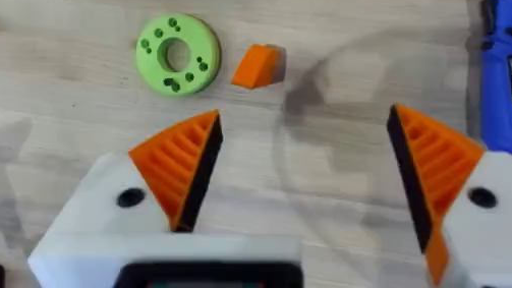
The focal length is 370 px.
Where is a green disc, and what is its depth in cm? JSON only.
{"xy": [170, 27], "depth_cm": 39.8}
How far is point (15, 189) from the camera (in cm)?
45.5
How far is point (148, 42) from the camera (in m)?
0.410
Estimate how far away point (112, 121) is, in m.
0.434
